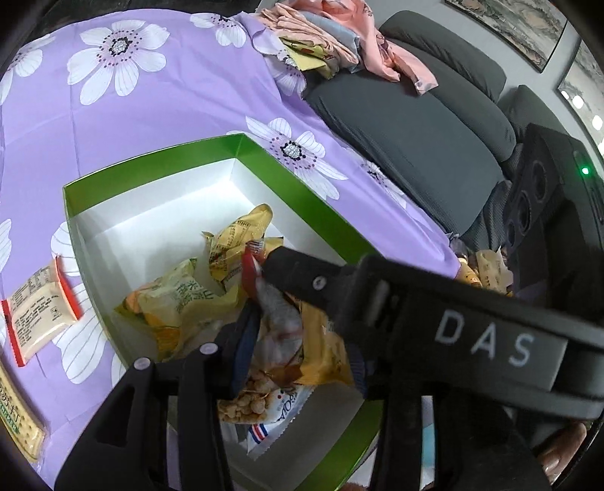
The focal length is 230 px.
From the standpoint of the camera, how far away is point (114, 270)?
15.0 cm

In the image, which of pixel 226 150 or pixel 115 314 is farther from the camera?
pixel 226 150

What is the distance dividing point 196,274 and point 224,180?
0.494ft

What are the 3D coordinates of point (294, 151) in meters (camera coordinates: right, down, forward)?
(-0.015, -0.178, 0.404)

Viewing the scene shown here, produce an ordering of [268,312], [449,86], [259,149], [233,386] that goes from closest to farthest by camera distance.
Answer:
[233,386] → [268,312] → [259,149] → [449,86]

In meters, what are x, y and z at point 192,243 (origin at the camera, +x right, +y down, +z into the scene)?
(-0.105, -0.004, 0.204)

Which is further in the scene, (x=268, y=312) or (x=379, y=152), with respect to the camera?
(x=379, y=152)

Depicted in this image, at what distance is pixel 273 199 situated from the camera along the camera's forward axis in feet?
0.798

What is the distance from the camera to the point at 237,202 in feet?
0.850

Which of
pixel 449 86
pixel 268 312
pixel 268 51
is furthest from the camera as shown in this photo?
pixel 449 86

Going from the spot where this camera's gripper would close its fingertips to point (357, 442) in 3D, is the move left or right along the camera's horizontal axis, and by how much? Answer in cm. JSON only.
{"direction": "right", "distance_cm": 3.3}

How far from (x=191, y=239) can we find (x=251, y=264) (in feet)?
0.334

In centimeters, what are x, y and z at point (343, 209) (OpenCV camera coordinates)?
(6.5, -6.1, 36.4)

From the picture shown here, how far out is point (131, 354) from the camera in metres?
0.120

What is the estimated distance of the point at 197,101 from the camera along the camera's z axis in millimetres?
354

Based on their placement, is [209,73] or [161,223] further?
[209,73]

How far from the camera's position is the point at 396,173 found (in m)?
0.587

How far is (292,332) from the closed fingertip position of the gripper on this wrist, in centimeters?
1.6

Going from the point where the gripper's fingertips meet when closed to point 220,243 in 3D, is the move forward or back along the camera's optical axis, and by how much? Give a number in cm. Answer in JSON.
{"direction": "forward", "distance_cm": 3.2}

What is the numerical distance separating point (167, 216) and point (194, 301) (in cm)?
11.6

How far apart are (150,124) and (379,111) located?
0.590 m

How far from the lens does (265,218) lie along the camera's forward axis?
0.182m

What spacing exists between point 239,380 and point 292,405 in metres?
0.074

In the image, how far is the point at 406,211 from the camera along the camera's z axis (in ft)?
1.459

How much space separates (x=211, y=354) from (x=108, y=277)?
151 mm

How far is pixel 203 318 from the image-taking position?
0.451 feet

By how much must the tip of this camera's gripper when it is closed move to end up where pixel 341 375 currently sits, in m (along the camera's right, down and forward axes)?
(0.029, 0.060, 0.022)
